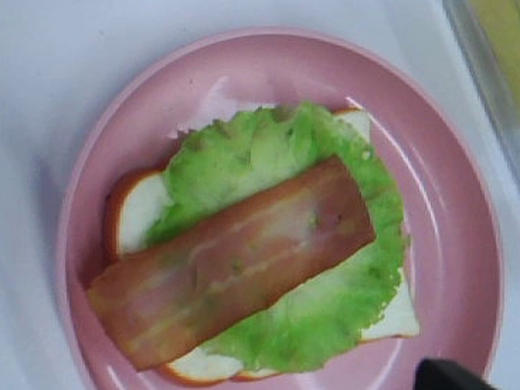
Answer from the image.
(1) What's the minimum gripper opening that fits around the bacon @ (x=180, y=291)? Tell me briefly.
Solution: Something like 1.7 inches.
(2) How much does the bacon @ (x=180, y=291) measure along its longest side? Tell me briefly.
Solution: Roughly 4.8 inches.
